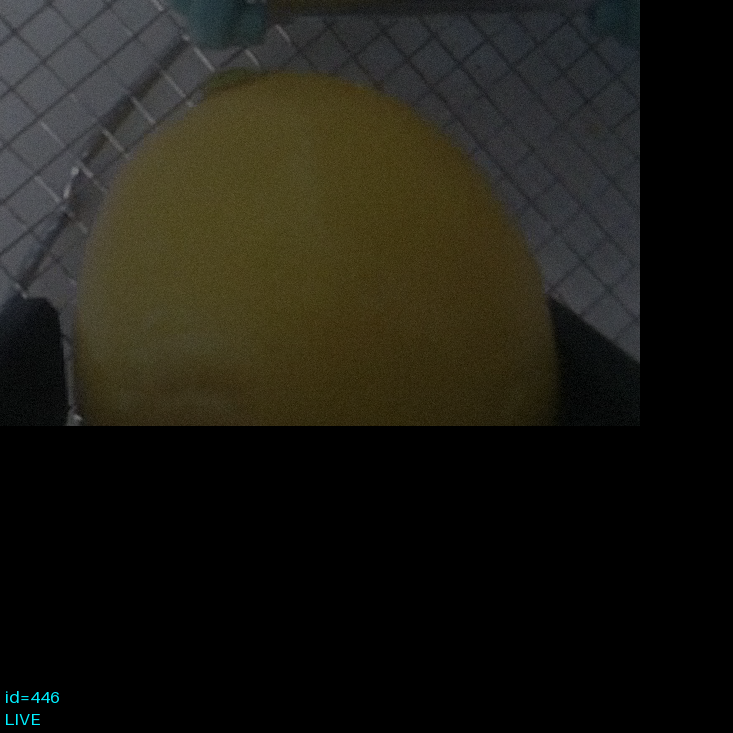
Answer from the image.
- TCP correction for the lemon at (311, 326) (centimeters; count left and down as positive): (-0.2, -2.0)
